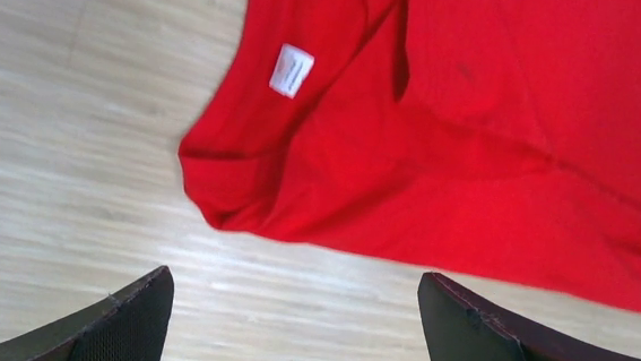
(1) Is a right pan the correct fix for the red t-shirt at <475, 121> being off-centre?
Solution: Yes
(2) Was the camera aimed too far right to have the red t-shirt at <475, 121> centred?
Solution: No
